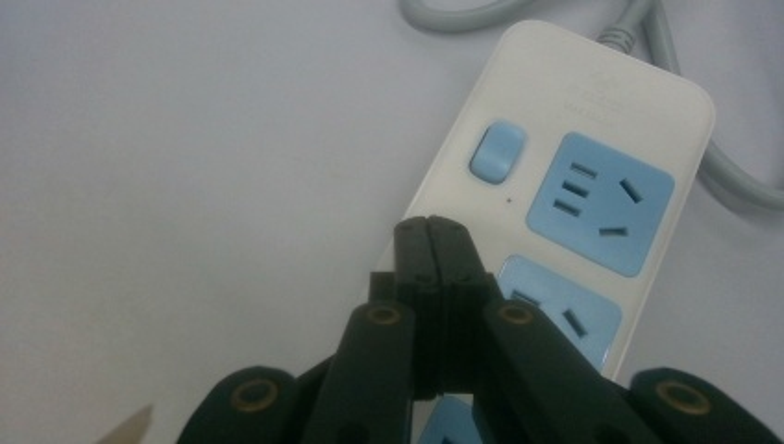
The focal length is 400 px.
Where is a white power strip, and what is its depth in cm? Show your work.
Position in the image: (563, 172)
Edges: (445, 144), (668, 238)
Size in pixels = √((668 − 445)² + (238 − 144)²) = 242 px
Physical size ≈ 6.9 cm
Distance = focal length × physical size ÷ size in pixels = 400 × 6.9 ÷ 242 = 11.4 cm
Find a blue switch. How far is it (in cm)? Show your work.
Position in the image: (500, 148)
Edges: (483, 180), (512, 124)
Size in pixels = √((512 − 483)² + (180 − 124)²) = 63 px
Physical size ≈ 2.0 cm
Distance = focal length × physical size ÷ size in pixels = 400 × 2.0 ÷ 63 = 12.7 cm
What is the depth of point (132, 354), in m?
0.140
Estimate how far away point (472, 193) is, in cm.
11.9
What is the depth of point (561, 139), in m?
0.121
